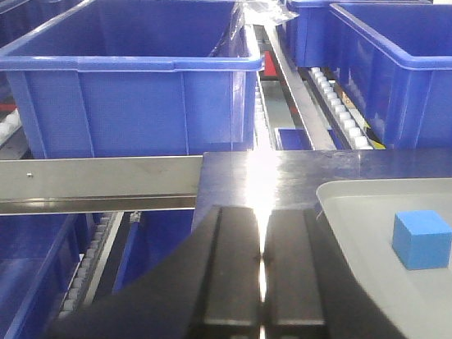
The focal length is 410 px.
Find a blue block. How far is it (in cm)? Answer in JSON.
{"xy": [422, 241], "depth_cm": 32.1}
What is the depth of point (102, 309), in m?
0.068
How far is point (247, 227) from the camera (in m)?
0.107
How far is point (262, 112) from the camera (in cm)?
77.1
